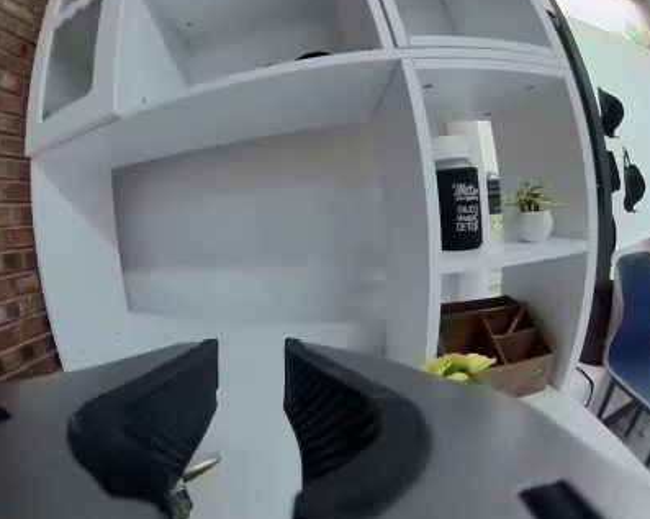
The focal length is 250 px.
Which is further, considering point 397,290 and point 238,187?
point 238,187

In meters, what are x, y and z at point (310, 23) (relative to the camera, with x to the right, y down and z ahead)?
(0.002, -0.537, 0.428)

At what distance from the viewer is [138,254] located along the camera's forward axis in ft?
1.906

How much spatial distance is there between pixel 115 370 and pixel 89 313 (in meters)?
0.607

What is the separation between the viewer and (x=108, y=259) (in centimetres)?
48.8

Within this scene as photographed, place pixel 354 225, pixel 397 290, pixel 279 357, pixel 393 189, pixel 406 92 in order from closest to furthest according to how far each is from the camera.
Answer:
pixel 406 92 < pixel 393 189 < pixel 397 290 < pixel 279 357 < pixel 354 225

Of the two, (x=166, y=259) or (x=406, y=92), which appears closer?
(x=406, y=92)

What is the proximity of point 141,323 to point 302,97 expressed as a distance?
672 millimetres

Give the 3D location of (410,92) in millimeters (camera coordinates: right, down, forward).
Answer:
(108, -185, 252)

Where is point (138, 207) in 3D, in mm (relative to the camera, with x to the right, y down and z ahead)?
(-515, -136, 550)

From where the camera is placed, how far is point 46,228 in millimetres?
301

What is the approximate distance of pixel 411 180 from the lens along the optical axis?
31.2 centimetres

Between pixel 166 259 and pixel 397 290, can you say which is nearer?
pixel 397 290

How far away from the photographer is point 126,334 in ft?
1.796

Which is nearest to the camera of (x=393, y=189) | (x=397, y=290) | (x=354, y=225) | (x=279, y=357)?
(x=393, y=189)

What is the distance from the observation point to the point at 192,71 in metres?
0.437

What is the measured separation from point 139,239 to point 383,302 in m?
0.677

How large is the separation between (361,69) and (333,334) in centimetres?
49.2

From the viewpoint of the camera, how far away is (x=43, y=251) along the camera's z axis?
29.7 cm

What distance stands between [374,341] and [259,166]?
0.473 metres

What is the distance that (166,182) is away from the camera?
53.8 cm

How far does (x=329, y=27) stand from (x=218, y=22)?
0.268 metres

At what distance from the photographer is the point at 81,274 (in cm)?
39.9
